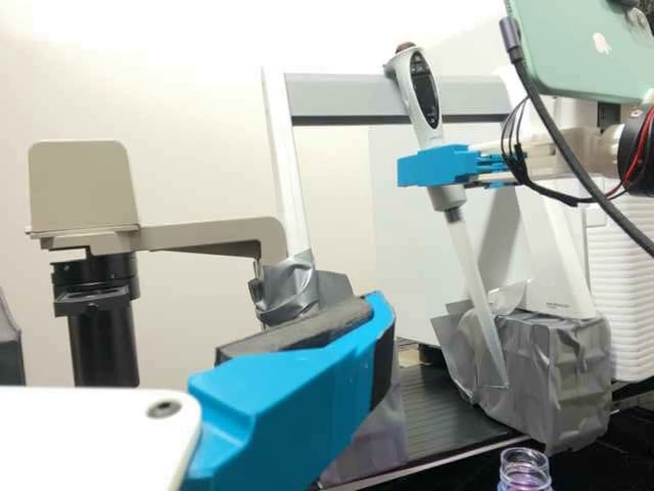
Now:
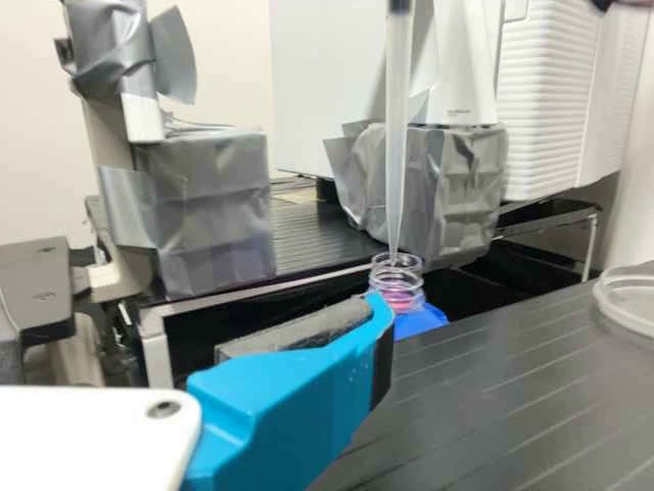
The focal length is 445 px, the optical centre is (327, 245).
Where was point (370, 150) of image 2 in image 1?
[475, 329]
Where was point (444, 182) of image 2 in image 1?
[554, 371]
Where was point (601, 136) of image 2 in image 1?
out of view
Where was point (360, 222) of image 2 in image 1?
[472, 396]
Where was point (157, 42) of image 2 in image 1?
[324, 286]
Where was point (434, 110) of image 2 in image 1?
[533, 300]
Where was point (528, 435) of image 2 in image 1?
out of view
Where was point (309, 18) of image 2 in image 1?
[408, 215]
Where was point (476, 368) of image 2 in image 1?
out of view
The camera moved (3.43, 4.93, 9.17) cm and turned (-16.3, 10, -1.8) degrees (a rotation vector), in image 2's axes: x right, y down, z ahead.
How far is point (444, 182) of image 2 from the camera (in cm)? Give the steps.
Same point in image 1: (554, 371)
Lens distortion: small
Without the rotation = (554, 371) rotated by (16.3, -10, 1.8) degrees = (455, 242)
Disparity in y = 242 - 182 = 60 px
Pixels from centre = 242 - 245 = -3 px
Depth = (focal length * move down - pixels from centre * move ahead) / disparity = (445 * 4.93 - (-3) * 9.17) / 60 = (2193.85 - (-27.51)) / 60 = 2221.36 / 60 = 37.0 cm
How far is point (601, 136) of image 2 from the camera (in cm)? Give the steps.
Same point in image 1: out of view, so can't triangulate
Depth by eye ~ 54.0 cm
